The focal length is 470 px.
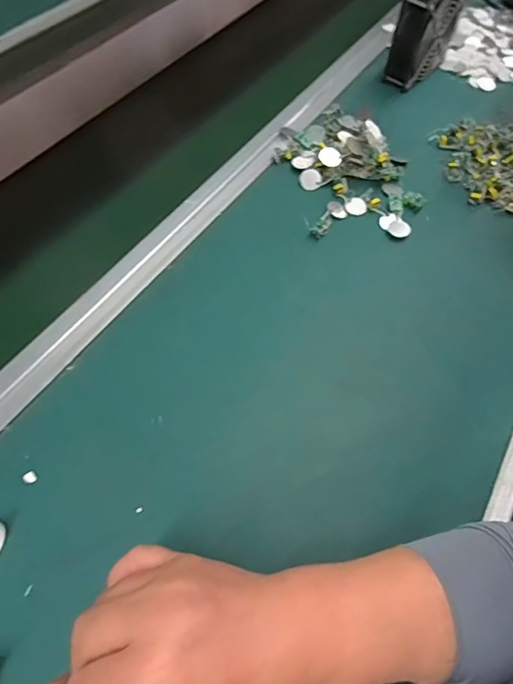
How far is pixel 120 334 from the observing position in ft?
1.435

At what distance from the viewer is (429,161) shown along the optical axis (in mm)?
599

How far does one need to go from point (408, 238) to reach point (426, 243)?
2.2 cm

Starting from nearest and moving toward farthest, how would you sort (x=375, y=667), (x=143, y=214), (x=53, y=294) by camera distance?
(x=375, y=667)
(x=53, y=294)
(x=143, y=214)

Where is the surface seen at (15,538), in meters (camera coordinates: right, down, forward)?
(-0.179, 0.146, 0.362)

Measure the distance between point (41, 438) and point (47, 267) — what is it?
0.193 meters

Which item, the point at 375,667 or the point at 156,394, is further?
the point at 156,394

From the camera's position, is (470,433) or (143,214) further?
(143,214)

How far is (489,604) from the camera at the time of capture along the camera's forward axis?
277mm

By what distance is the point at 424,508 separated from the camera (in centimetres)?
37.7

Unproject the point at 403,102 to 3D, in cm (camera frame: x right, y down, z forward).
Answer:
(21.2, -34.6, 66.1)

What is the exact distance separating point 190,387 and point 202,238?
17.6cm

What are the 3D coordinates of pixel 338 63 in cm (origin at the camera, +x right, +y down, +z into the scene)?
(12.8, -43.5, 71.4)

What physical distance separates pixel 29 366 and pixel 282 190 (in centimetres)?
33.6

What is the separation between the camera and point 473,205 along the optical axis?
1.812ft

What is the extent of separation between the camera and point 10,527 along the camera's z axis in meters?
0.365

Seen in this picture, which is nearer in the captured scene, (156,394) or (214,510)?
(214,510)

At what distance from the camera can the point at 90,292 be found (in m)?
0.470

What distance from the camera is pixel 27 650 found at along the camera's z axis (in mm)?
332

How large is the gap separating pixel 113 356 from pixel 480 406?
337 millimetres

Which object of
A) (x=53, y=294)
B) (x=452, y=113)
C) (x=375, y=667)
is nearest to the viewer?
(x=375, y=667)

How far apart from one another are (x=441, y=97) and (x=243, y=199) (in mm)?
376

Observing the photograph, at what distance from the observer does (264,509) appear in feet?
1.246
